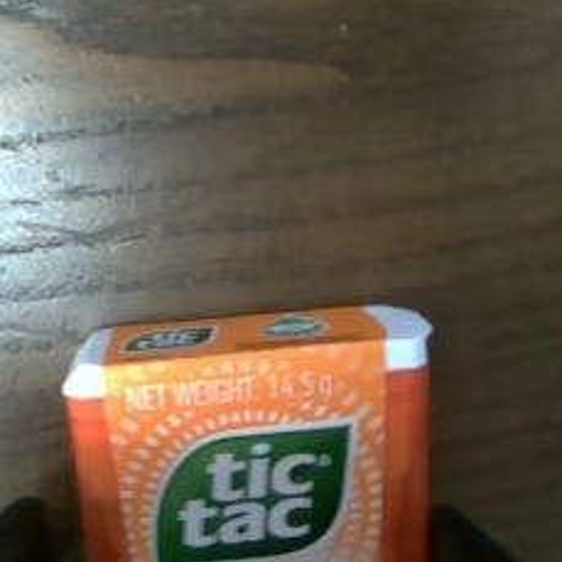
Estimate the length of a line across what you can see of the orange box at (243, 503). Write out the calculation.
Real span ≈ 3.5 cm
Endpoints: (82, 503), (425, 503)
Span in pixels = 425 - 82 = 343 px
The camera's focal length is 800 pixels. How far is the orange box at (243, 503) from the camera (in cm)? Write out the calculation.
Distance from the camera = focal length · real span / span in pixels = 800 · 3.5 / 343 = 8.2 cm
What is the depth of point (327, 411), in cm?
7.9
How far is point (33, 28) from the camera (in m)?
0.089
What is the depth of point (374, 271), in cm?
9.6
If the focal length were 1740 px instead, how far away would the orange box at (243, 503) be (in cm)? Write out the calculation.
Distance from the camera = focal length · real span / span in pixels = 1740 · 3.5 / 343 = 17.8 cm
